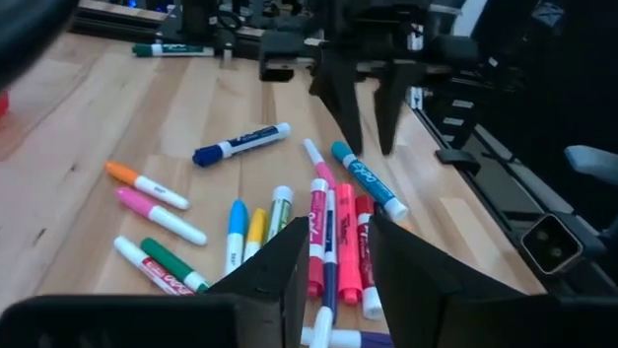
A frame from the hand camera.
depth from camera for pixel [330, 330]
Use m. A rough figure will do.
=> approx. 0.20 m
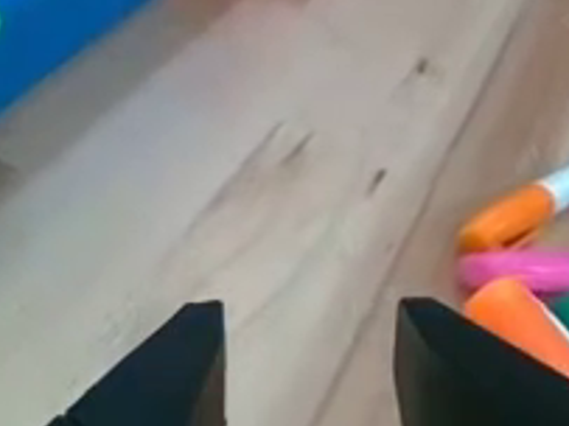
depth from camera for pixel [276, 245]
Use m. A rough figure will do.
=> approx. 0.26 m
